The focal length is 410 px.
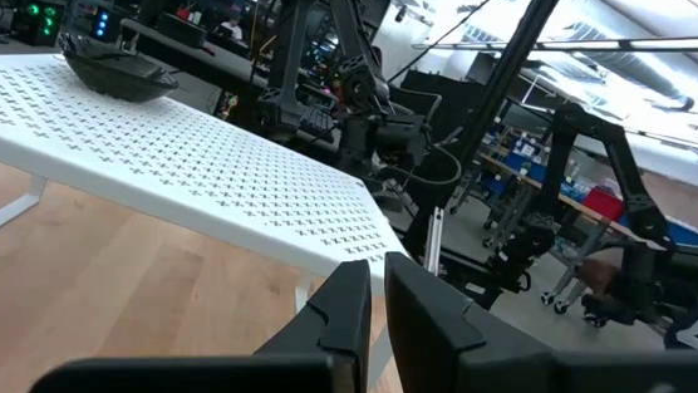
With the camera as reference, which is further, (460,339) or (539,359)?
(460,339)

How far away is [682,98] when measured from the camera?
4.090 meters

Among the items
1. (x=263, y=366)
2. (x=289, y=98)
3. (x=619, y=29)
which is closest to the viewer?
(x=263, y=366)

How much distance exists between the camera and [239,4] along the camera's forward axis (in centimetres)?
136.3

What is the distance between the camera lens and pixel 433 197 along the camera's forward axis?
845 millimetres

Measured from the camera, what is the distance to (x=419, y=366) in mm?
75

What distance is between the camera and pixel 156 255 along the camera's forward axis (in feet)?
1.297

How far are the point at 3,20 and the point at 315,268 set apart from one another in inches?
156.12

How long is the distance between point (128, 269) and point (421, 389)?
35.6 centimetres

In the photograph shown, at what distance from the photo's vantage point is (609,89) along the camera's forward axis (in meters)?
4.311

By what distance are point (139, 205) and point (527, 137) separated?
4168 mm

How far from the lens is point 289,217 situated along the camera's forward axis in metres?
0.258

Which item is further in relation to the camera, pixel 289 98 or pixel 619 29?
pixel 619 29

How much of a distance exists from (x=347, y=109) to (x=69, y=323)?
18.47 inches

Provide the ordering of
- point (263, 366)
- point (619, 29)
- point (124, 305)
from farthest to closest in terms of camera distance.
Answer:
point (619, 29) → point (124, 305) → point (263, 366)

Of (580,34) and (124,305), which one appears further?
(580,34)

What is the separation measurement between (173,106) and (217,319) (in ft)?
0.668

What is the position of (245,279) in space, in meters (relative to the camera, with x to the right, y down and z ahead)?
(-0.111, 0.088, 0.430)

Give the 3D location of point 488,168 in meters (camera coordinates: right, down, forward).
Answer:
(1.326, -0.263, 3.907)

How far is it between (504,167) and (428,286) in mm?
3943

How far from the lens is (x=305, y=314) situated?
0.071m

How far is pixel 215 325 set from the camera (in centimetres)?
34.6

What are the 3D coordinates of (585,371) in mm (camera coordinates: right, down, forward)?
(21, 15, 36)
